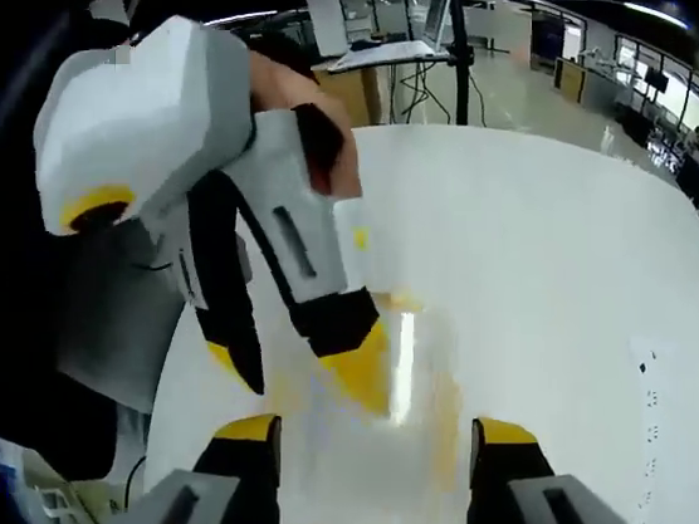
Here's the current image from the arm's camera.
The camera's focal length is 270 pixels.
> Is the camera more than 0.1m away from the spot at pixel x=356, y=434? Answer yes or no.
yes
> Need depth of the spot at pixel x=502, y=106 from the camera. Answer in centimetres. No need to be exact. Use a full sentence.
Looking through the camera, the spot at pixel x=502, y=106 is about 237cm away.
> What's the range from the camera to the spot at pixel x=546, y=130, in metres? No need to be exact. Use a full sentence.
Relative to the camera, the spot at pixel x=546, y=130 sits at a depth of 1.98m.
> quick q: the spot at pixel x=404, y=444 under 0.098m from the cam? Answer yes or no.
no
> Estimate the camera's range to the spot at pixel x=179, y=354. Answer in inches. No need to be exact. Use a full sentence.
The estimated depth of the spot at pixel x=179, y=354 from the camera is 11in.
